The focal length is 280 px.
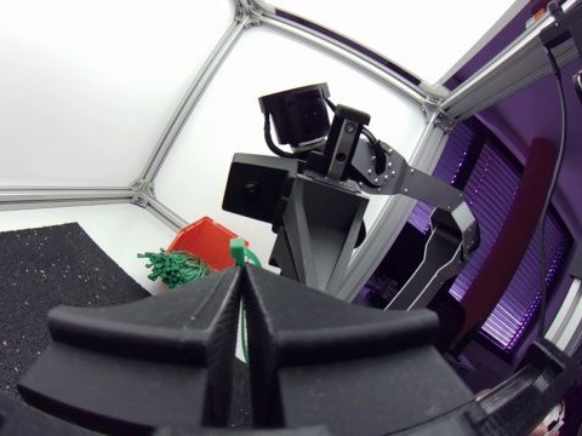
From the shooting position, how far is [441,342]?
4.183 feet

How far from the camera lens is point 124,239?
0.581 m

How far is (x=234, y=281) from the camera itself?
85 millimetres

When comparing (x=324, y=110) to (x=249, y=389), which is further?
(x=249, y=389)

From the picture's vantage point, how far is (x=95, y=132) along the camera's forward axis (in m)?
0.527

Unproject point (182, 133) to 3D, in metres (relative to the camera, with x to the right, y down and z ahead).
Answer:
(-0.355, -0.280, 0.830)

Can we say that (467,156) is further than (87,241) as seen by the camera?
Yes

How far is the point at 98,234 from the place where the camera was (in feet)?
1.704

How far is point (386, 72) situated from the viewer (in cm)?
73.1

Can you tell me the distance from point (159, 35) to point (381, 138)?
27.09 inches

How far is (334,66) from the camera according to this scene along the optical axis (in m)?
0.769

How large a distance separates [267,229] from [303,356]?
800 millimetres

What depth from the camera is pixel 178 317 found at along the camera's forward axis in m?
0.047

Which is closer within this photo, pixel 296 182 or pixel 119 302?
pixel 296 182

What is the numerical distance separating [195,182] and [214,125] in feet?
0.640

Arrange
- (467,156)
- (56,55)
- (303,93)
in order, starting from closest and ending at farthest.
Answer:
(303,93) → (56,55) → (467,156)

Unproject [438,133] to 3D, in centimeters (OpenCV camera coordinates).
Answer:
(46.4, -24.3, 73.3)

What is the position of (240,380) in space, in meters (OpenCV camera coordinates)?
(-0.073, 0.279, 0.404)

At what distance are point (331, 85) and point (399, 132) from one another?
0.254 m

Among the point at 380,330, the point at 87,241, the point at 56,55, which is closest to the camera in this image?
the point at 380,330

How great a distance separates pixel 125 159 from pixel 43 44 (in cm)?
47.2

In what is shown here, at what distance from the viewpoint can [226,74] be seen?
2.619ft

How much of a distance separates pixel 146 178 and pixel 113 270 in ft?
1.538
